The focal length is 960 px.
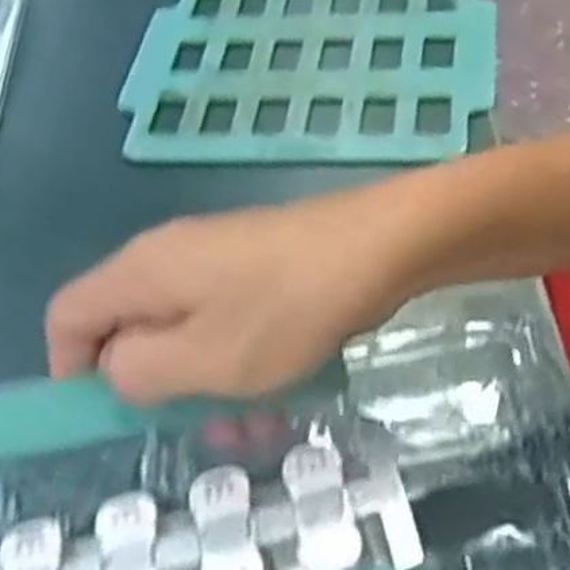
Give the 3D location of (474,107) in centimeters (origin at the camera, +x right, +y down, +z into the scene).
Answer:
(10.9, -10.1, 53.7)

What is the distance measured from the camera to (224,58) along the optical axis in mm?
605

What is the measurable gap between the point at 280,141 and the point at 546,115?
0.346m

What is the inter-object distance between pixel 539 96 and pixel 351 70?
0.989 feet

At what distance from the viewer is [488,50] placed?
1.879ft

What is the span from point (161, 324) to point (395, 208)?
0.289 ft

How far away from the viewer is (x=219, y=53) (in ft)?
1.978

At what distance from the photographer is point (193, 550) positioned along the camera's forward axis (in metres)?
0.347

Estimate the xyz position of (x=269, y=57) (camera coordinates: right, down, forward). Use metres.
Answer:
(-0.010, -0.145, 0.603)

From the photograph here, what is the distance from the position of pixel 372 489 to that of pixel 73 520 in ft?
0.455

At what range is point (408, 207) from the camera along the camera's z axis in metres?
0.327

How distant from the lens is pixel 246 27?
24.03 inches

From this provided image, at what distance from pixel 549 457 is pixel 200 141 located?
10.71 inches

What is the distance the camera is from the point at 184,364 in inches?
12.70

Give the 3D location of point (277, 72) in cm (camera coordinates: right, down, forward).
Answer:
(-0.5, -13.1, 58.2)

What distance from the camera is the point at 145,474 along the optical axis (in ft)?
1.393

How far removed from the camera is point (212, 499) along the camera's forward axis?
352mm
